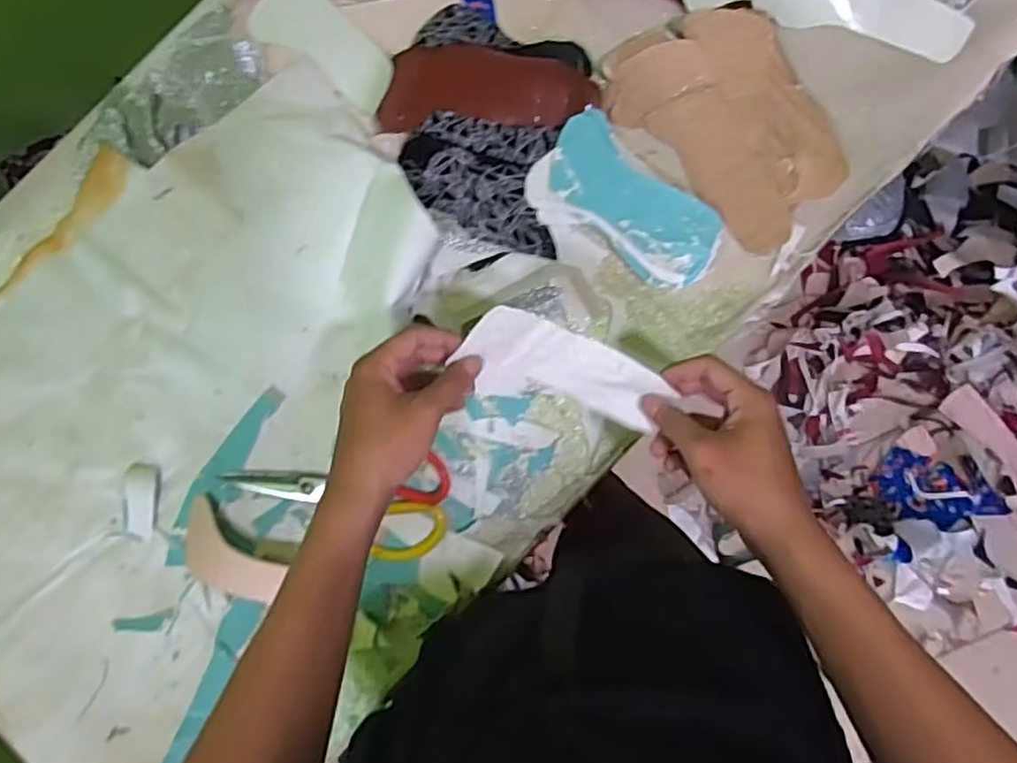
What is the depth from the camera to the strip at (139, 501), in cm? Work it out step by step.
Edge pixels: (143, 463), (139, 539)
True size across the view ≈ 7.1 cm
Size in pixels = √((143 − 139)² + (539 − 463)²) = 76 px
Focal length ≈ 680 px
Depth = focal length × true size / size in pixels = 680 × 7.1 / 76 = 63.5 cm
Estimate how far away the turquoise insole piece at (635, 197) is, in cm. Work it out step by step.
Edge pixels: (557, 138), (707, 268)
True size across the view ≈ 18.2 cm
Size in pixels = √((707 − 557)² + (268 − 138)²) = 198 px
Depth = focal length × true size / size in pixels = 680 × 18.2 / 198 = 62.5 cm
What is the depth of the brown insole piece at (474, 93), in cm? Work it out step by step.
Edge pixels: (383, 98), (600, 90)
True size across the view ≈ 19.8 cm
Size in pixels = √((600 − 383)² + (98 − 90)²) = 217 px
Depth = focal length × true size / size in pixels = 680 × 19.8 / 217 = 62.0 cm
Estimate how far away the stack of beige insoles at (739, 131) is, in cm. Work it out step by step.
Edge pixels: (607, 55), (788, 238)
True size across the view ≈ 23.4 cm
Size in pixels = √((788 − 607)² + (238 − 55)²) = 257 px
Depth = focal length × true size / size in pixels = 680 × 23.4 / 257 = 61.9 cm
